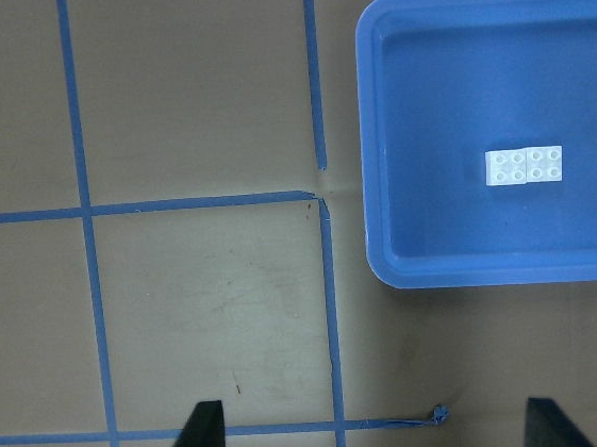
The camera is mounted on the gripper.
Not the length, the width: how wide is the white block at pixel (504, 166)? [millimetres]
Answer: Around 36 millimetres, I'd say.
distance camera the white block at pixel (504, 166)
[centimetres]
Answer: It's about 45.6 centimetres away.
